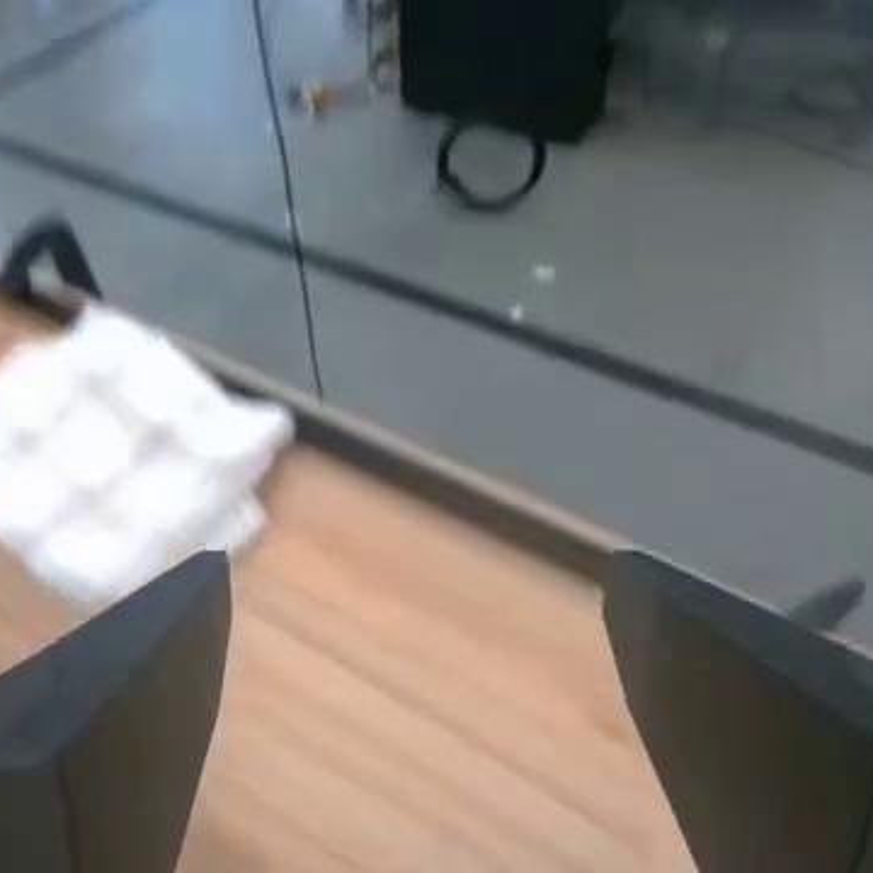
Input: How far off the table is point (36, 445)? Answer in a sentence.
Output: Point (36, 445) is 3.0 centimeters above the table.
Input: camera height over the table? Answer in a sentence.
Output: The camera is 46.7 centimeters above the table.
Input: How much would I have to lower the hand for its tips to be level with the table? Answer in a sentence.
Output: The fingertips are 37.1 centimeters off the table.
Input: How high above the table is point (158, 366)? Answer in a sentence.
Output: Measured up from the table, point (158, 366) is at 3.0 centimeters.
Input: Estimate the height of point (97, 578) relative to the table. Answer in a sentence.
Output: Relative to the table, the height of point (97, 578) is 4.1 centimeters.
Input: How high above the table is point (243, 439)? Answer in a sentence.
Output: Point (243, 439) is 2.9 centimeters above the table.
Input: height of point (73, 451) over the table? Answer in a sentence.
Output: Point (73, 451) is 2.9 centimeters above the table.
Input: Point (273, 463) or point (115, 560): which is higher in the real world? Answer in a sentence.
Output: Of point (273, 463) and point (115, 560), point (115, 560) is higher.
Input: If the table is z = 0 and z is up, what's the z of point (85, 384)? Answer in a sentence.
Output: Point (85, 384) is 3.0 centimeters above the table.
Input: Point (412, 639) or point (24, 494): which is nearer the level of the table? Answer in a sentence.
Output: The one that's lower is point (412, 639).
